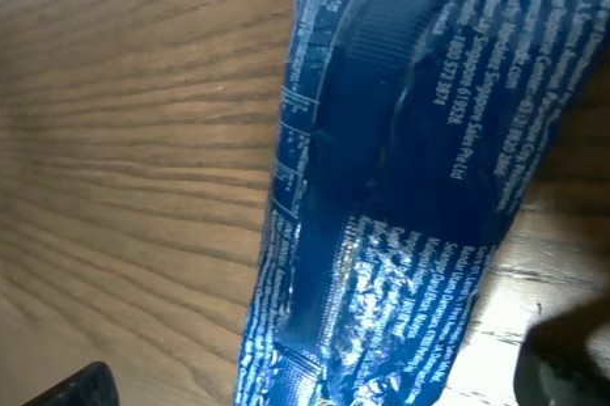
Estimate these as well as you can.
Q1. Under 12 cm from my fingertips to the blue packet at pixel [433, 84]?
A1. Yep.

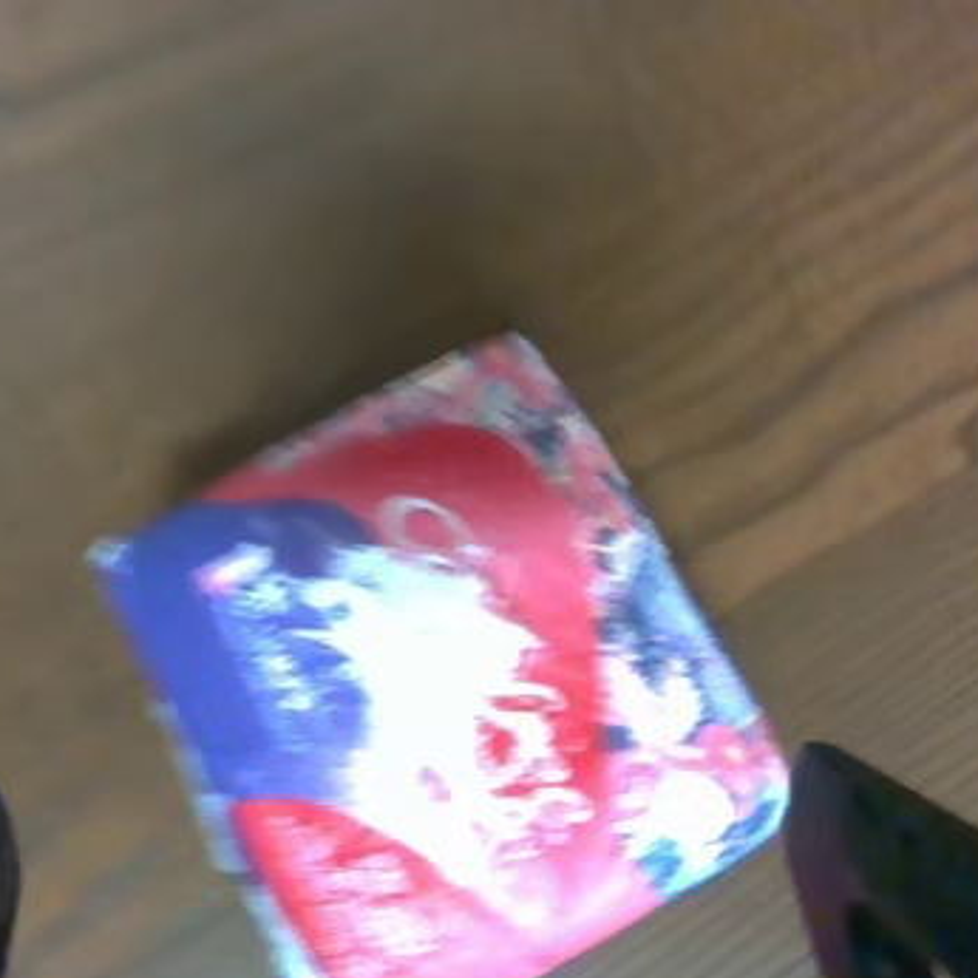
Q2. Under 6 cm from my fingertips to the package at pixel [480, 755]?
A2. Nope.

